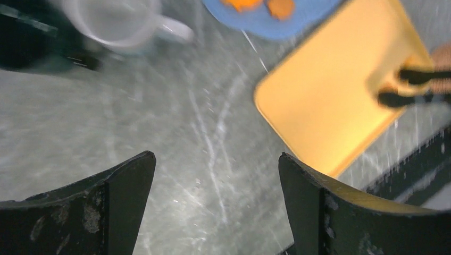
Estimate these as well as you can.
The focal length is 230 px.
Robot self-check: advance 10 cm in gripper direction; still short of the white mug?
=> yep
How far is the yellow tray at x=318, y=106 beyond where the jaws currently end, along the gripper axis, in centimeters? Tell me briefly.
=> About 20.2 cm.
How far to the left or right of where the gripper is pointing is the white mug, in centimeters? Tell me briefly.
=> 13.9 cm left, approximately.
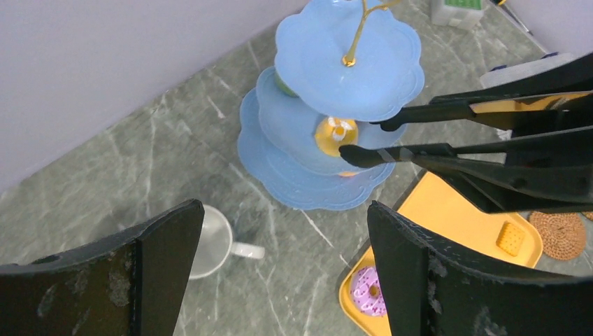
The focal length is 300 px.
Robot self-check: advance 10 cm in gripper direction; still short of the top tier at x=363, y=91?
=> yep
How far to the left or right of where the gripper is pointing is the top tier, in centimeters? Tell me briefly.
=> 7.4 cm right, approximately.
